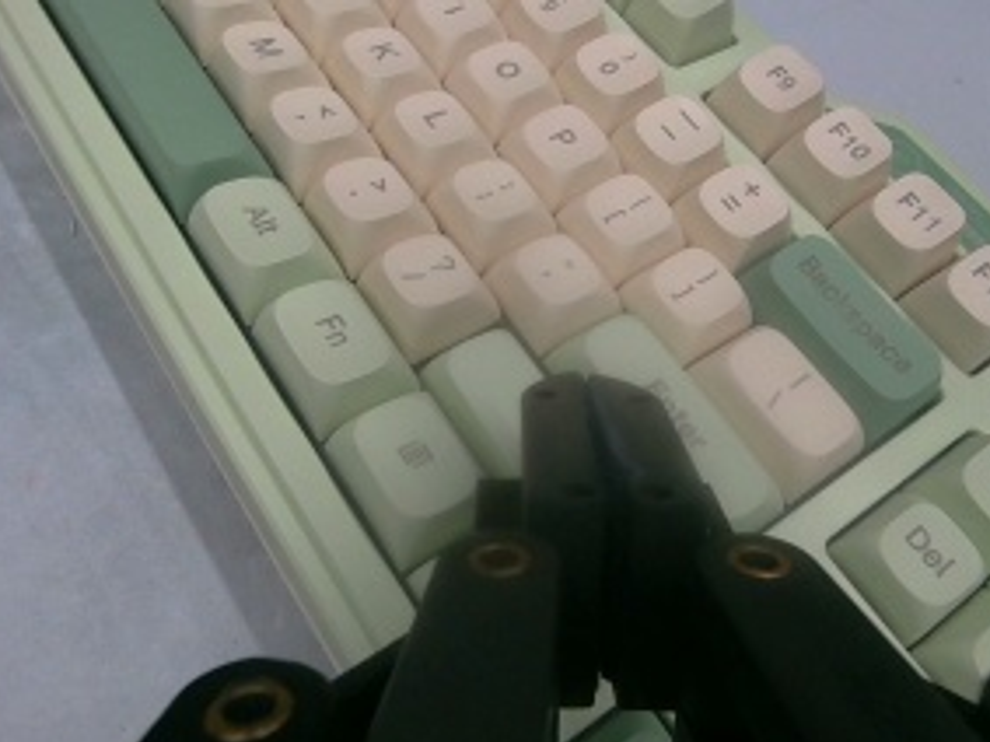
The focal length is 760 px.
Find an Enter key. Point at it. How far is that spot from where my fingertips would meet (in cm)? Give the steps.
Where the fingertips would meet: pixel (583, 464), depth ≈ 11.2 cm
Enter key: pixel (666, 393), depth ≈ 11.8 cm
Forward = object depth - fingertip depth = 11.8 - 11.2 = 0.6 cm
Right of the fingertips ≈ 1.3 cm
Down from the fingertips ≈ -1.1 cm
Distance = √(forward² + right² + down²) = √(0.6² + 1.3² + (-1.1)²) = 1.8 cm
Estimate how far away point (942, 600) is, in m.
0.11
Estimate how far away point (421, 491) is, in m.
0.10
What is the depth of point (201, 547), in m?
0.12
